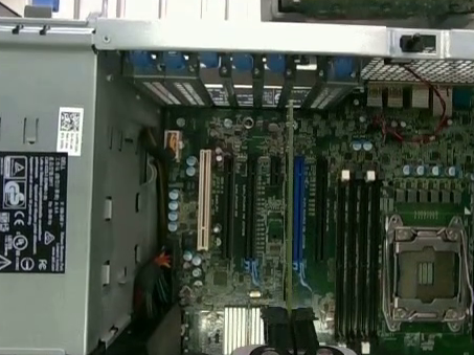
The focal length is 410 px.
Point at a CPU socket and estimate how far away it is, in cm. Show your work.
Pixel: (428, 288)
Edges: (427, 321), (428, 227)
Apparent span = √((428 − 427)² + (321 − 227)²) = 94 px
True span ≈ 8.3 cm
Distance from the camera = focal length × true span / apparent span = 410 × 8.3 / 94 = 36.2 cm
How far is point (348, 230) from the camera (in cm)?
36.4
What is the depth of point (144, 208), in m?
0.326
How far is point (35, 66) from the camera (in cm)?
21.8
